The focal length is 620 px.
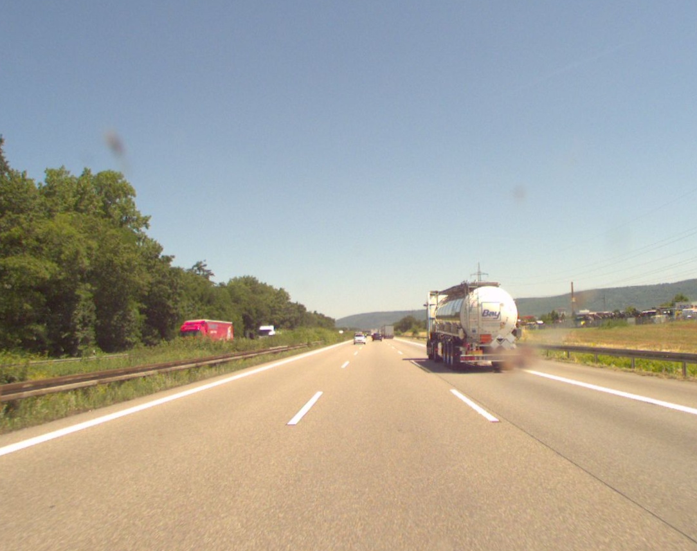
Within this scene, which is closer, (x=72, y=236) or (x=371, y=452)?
(x=371, y=452)

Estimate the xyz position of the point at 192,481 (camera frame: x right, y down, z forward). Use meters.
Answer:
(-1.64, 2.16, 6.50)

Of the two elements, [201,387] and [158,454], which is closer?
[158,454]

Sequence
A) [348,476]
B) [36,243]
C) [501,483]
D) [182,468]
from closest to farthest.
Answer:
[501,483] < [348,476] < [182,468] < [36,243]

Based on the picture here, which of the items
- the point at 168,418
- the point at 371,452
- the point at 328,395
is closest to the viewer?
the point at 371,452

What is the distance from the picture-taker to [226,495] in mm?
5879

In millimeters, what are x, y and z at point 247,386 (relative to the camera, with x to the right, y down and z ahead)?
(-3069, 3383, 18960)

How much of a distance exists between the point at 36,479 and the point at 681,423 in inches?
362

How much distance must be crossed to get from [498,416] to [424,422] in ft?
4.87

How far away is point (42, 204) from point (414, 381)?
54.5 m

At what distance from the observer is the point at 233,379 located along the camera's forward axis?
21789 millimetres

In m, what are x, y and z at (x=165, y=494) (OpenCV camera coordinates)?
(-1.75, 2.10, 5.91)

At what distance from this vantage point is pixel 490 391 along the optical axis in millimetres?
15580

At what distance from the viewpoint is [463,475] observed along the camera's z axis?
6452 millimetres

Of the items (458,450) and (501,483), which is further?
(458,450)

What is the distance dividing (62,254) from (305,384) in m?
47.6

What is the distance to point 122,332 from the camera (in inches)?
2890

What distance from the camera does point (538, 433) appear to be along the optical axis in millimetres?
8914

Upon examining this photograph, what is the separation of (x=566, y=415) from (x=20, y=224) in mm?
54524

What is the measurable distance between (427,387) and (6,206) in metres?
52.7

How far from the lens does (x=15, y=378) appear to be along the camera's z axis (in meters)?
11.6

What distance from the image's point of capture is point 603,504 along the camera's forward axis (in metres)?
5.18

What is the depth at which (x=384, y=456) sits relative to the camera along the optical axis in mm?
7528
